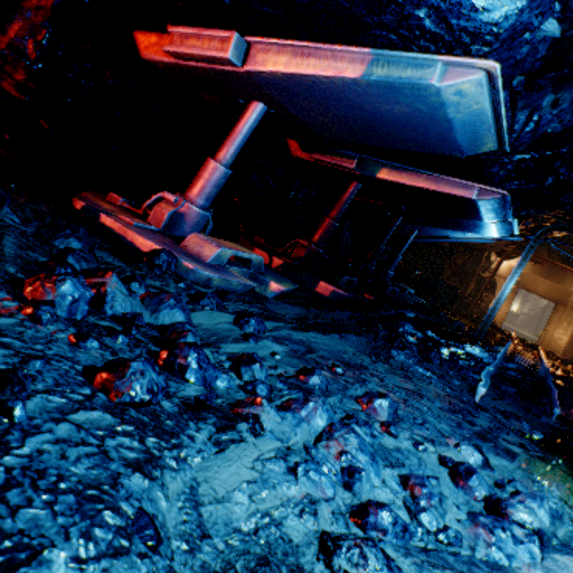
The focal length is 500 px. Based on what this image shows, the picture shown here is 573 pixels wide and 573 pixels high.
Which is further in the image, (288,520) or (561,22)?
(561,22)

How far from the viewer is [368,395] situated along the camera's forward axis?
9.87ft

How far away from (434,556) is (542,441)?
3132 mm

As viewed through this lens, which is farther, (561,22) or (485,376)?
(485,376)

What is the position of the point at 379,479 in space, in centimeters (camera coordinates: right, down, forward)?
(41, 81, 218)

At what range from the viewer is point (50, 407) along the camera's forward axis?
1.47 meters

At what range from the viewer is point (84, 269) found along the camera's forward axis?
2960 mm

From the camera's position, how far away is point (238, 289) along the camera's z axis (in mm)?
4191

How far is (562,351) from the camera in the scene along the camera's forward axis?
2172 cm

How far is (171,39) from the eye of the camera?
13.0ft

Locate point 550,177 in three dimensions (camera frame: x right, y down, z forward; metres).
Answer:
(4.83, -1.99, 8.45)

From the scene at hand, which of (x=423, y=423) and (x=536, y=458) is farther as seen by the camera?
(x=536, y=458)

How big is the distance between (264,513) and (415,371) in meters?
3.21

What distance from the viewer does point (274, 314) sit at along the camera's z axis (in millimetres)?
4116

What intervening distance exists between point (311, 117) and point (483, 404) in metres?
3.18

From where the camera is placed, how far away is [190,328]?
2698 millimetres

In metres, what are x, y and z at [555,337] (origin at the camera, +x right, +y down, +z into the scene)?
(12.51, 2.34, 22.21)

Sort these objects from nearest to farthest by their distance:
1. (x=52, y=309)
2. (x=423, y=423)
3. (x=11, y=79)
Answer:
(x=52, y=309)
(x=423, y=423)
(x=11, y=79)

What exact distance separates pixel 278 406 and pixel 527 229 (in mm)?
11741

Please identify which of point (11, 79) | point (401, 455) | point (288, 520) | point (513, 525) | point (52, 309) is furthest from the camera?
point (11, 79)

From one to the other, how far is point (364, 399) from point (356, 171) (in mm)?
4143

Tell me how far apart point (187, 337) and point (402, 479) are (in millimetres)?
1187

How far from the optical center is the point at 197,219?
4.82 meters
